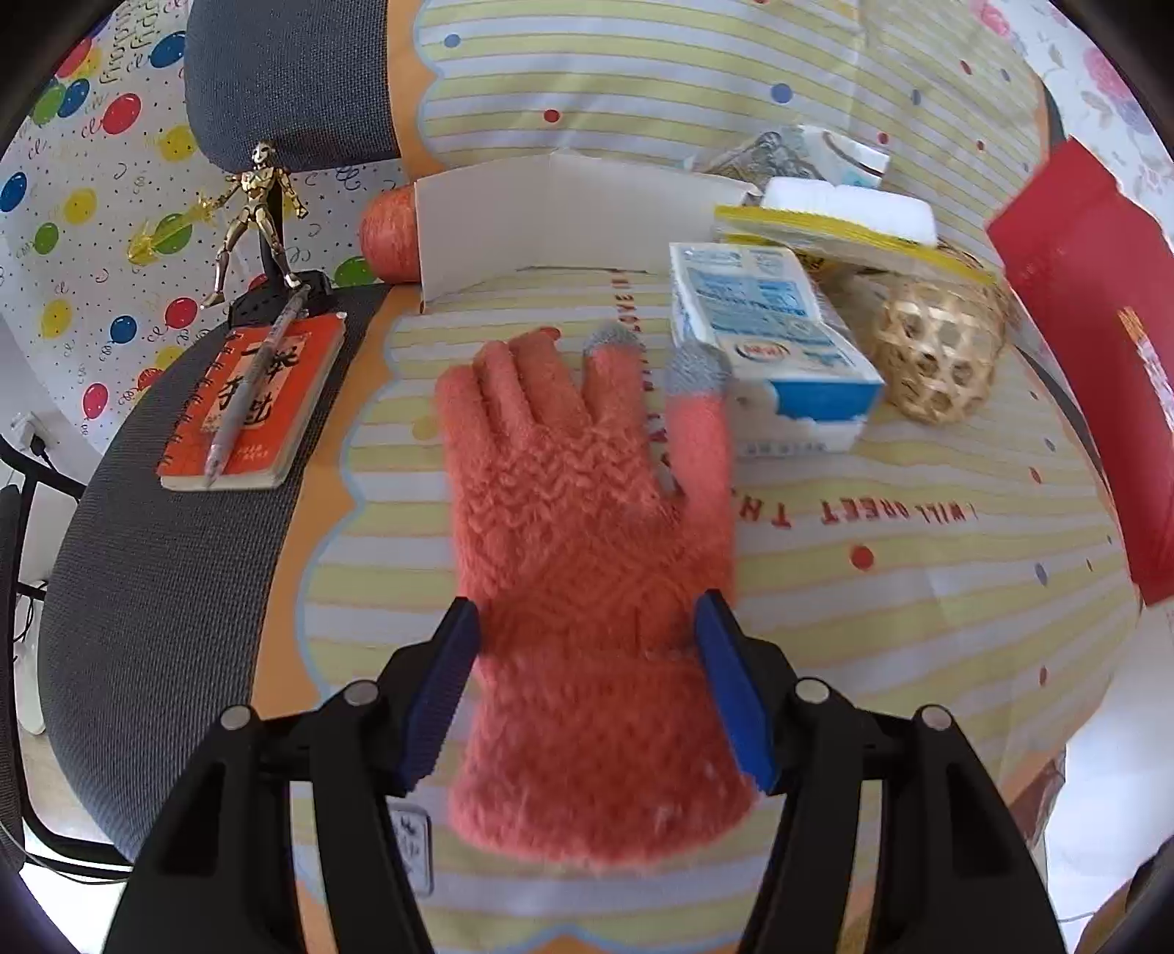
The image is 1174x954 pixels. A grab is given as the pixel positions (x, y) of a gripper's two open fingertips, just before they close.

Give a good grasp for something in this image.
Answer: [[241, 369], [288, 360]]

